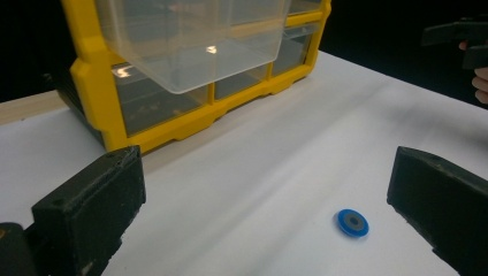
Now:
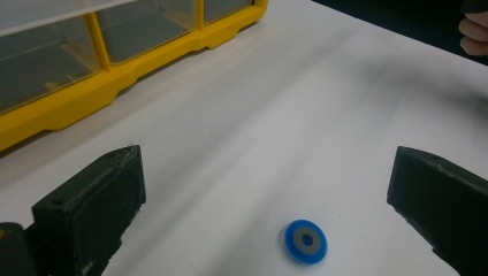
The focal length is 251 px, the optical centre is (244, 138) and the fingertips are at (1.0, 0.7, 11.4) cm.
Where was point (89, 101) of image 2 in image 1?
[198, 123]
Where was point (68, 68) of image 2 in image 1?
[186, 102]
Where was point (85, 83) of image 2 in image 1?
[197, 112]
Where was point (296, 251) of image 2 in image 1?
[347, 227]
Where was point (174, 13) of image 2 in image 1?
[253, 69]
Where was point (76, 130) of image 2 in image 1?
[188, 142]
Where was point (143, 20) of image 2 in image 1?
[236, 73]
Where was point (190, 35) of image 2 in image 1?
[261, 84]
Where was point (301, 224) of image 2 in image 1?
[349, 211]
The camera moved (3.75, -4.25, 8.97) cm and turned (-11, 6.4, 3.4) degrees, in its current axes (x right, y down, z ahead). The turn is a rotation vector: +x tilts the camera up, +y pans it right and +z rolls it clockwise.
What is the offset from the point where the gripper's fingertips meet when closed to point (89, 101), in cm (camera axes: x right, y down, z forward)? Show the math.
Match in image 1: (198, 123)
Lens distortion: small
Without the rotation = (198, 123) rotated by (11, -6.4, -3.4) degrees = (164, 76)
Disparity in x = 164 - 89 = 75 px
Pixels from centre = 164 - 244 = -80 px
Depth = (focal length * move right - pixels from centre * move ahead) / disparity = (251 * 3.75 - (-80) * 8.97) / 75 = (941.25 - (-717.6)) / 75 = 1658.85 / 75 = 22.1 cm
Right of the camera ≈ -13.8 cm
Down from the camera ≈ -3.2 cm
Offset = (right, down, depth) - fingertips = (-13.8, -3.2, 22.1) - (1.0, 0.7, 11.4) = (-14.8, -3.9, 10.7) cm
Would closing now pinch that exact spot? no
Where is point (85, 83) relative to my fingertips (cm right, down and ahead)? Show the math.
Match in image 1: (197, 112)
Lens distortion: small
Without the rotation = (197, 112) rotated by (11, -6.4, -3.4) degrees = (162, 64)
Disparity in x = 162 - 85 = 77 px
Pixels from centre = 162 - 244 = -82 px
Depth = (focal length * move right - pixels from centre * move ahead) / disparity = (251 * 3.75 - (-82) * 8.97) / 77 = (941.25 - (-735.54)) / 77 = 1676.79 / 77 = 21.8 cm
Right of the camera = (x - centre x) * depth / focal length = (85 - 244) * 21.8 / 251 = -13.8 cm
Down from the camera = (y - centre y) * depth / focal length = (83 - 138) * 21.8 / 251 = -4.8 cm
Offset = (right, down, depth) - fingertips = (-13.8, -4.8, 21.8) - (1.0, 0.7, 11.4) = (-14.8, -5.5, 10.4) cm
Would closing now pinch that exact spot? no
